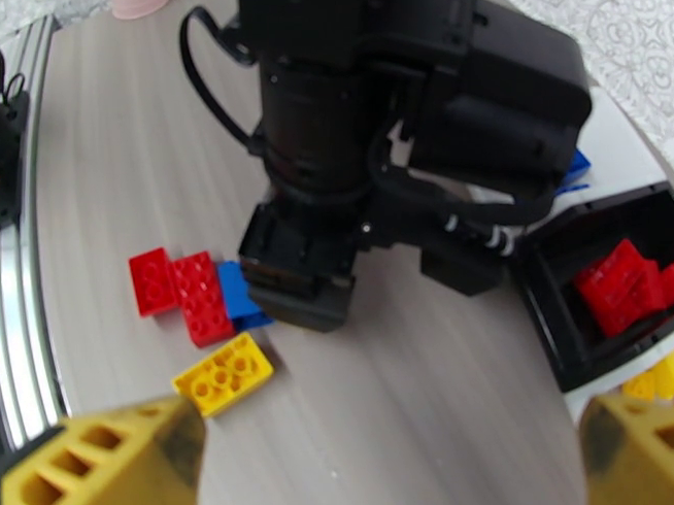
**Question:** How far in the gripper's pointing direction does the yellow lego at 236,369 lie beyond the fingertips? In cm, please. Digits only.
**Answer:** 12

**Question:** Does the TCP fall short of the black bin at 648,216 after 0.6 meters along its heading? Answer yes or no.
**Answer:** no

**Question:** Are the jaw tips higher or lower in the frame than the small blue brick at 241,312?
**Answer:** lower

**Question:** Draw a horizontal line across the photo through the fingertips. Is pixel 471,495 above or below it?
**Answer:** below

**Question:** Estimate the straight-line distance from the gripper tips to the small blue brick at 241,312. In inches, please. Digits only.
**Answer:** 8

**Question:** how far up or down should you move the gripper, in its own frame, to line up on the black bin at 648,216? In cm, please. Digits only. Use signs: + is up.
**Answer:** -8

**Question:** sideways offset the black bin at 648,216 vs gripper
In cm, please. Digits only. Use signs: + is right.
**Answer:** +24

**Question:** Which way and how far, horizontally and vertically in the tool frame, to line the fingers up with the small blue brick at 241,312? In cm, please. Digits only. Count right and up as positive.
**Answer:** (-10, -9)

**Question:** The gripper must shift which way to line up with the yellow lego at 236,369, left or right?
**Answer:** left

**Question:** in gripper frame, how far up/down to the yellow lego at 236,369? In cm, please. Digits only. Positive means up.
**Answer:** -12

